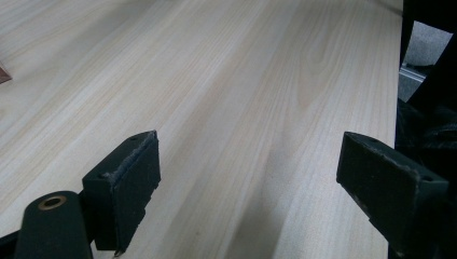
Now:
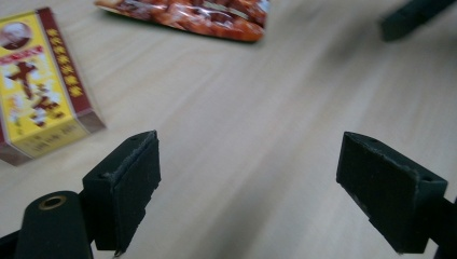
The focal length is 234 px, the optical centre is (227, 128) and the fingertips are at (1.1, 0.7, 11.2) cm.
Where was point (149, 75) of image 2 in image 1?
[59, 27]
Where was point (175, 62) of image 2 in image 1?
[88, 13]
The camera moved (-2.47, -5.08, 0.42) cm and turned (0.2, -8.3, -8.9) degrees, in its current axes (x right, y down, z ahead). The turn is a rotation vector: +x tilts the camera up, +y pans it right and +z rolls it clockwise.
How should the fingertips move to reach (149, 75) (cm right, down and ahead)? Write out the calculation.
Match in image 1: (59, 27)
Lens distortion: small
Corrected for the turn = (59, 27) rotated by (-0.2, 8.3, 8.9) degrees = (121, 16)
Parallax in y = 16 − 75 = -59 px
Pixels from centre = 16 − 128 = -112 px
Depth = (focal length × move down − pixels from centre × move ahead) ÷ parallax = (234 × (-5.08) − (-112) × 0.42) ÷ (-59) = (-1188.72 − (-47.04)) ÷ (-59) = -1141.68 ÷ (-59) = 19.4 cm
Right of the camera = (x − centre x) × depth ÷ focal length = (149 − 227) × 19.4 ÷ 234 = -6.5 cm
Down from the camera = (y − centre y) × depth ÷ focal length = (75 − 128) × 19.4 ÷ 234 = -4.4 cm
From the fingertips = (right, down, depth) − fingertips = (-6.5, -4.4, 19.4) − (1.1, 0.7, 11.2) = (-7.6, -5.1, 8.2) cm
Between the fingers? no
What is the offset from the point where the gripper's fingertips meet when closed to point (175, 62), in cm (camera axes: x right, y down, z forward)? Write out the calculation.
Match in image 1: (88, 13)
Lens distortion: small
Corrected for the turn = (88, 13) rotated by (-0.2, 8.3, 8.9) degrees = (148, 5)
Parallax in y = 5 − 62 = -57 px
Pixels from centre = 5 − 128 = -123 px
Depth = (focal length × move down − pixels from centre × move ahead) ÷ parallax = (234 × (-5.08) − (-123) × 0.42) ÷ (-57) = (-1188.72 − (-51.66)) ÷ (-57) = -1137.06 ÷ (-57) = 19.9 cm
Right of the camera = (x − centre x) × depth ÷ focal length = (175 − 227) × 19.9 ÷ 234 = -4.4 cm
Down from the camera = (y − centre y) × depth ÷ focal length = (62 − 128) × 19.9 ÷ 234 = -5.6 cm
From the fingertips = (right, down, depth) − fingertips = (-4.4, -5.6, 19.9) − (1.1, 0.7, 11.2) = (-5.5, -6.3, 8.7) cm
Between the fingers? no
